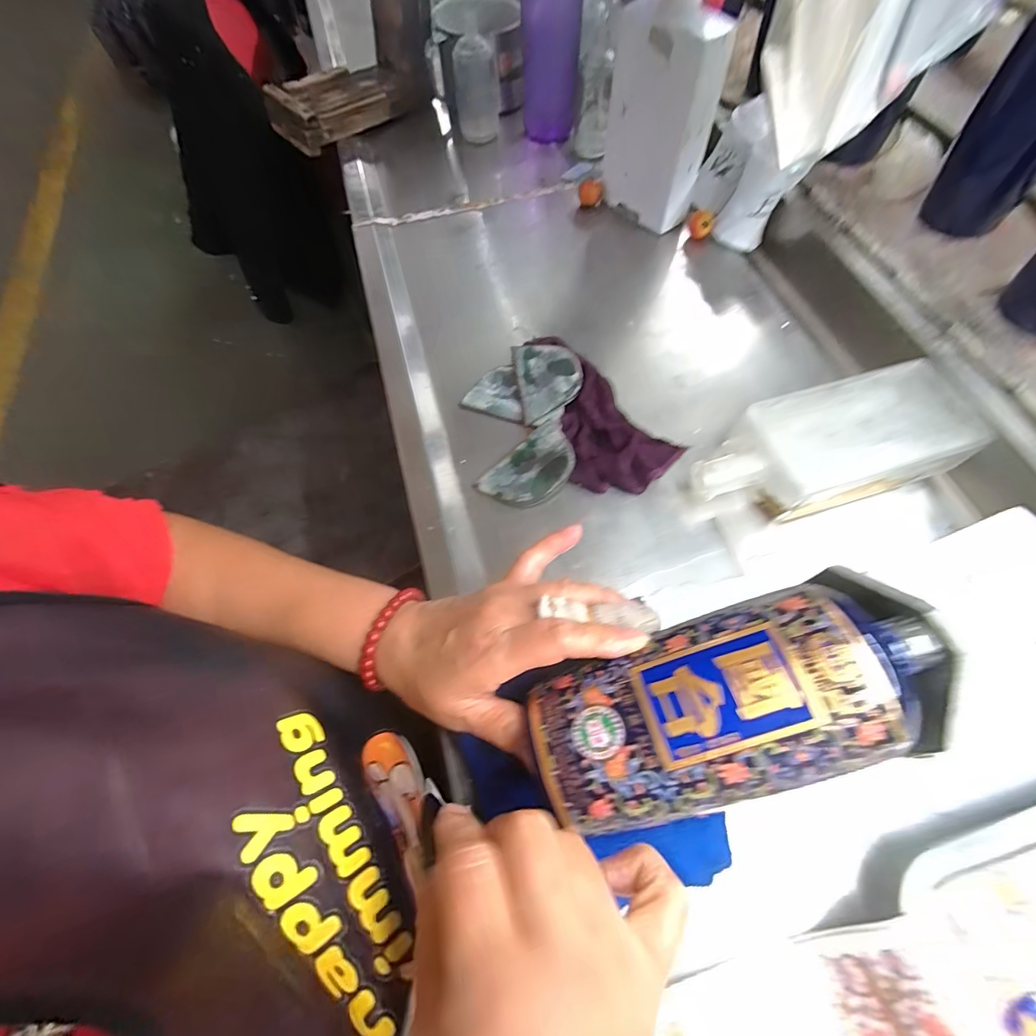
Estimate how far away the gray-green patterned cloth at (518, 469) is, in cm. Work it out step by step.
Endpoints: (481, 493), (560, 421)
Actual size ≈ 9.2 cm
Apparent size = √((560 − 481)² + (493 − 421)²) = 107 px
Focal length ≈ 470 px
Depth = focal length × actual size ÷ apparent size = 470 × 9.2 ÷ 107 = 40.4 cm
